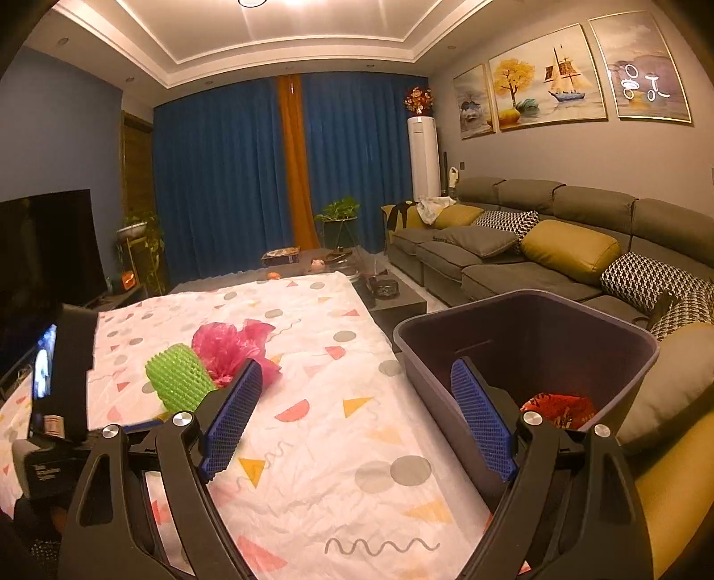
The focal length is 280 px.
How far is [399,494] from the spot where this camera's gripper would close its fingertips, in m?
0.114

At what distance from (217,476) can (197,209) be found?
3.324 metres

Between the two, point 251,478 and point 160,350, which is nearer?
point 251,478

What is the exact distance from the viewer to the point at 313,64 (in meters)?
2.308

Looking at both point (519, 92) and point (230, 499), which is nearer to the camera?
point (230, 499)

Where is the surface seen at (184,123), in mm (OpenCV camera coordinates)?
(-2068, -2025, 2383)

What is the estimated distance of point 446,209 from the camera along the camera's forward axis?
2.384 m

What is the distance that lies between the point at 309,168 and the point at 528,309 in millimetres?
3084

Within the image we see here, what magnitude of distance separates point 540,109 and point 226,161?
3.189 metres

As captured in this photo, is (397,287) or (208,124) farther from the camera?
(208,124)

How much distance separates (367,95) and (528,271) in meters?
2.856

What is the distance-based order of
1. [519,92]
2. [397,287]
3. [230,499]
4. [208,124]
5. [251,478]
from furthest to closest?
[208,124]
[519,92]
[397,287]
[251,478]
[230,499]

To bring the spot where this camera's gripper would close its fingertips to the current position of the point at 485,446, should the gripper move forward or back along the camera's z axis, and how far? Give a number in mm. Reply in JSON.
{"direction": "back", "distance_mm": 56}

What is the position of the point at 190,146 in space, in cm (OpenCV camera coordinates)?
(-195.2, -171.9, 250.3)

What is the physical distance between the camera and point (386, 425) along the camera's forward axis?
0.223 meters

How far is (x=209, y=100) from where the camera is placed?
2.366 m

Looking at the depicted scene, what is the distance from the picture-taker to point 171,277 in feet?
9.517

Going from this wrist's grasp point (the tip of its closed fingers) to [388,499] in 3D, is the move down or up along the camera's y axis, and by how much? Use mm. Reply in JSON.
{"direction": "down", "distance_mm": 109}

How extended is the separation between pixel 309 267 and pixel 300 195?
71.89 inches

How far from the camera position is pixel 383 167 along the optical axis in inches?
122.81

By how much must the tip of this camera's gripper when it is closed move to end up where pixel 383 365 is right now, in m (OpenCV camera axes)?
(0.031, 0.048, 0.179)

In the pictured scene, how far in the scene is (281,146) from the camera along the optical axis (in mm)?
2778

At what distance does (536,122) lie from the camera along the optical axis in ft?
4.999

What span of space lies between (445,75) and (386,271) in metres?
2.874

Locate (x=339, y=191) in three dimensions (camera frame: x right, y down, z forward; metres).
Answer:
(-0.188, -1.185, 3.100)

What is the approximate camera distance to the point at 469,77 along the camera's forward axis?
6.744 ft

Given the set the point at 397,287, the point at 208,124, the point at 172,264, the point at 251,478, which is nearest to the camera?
the point at 251,478
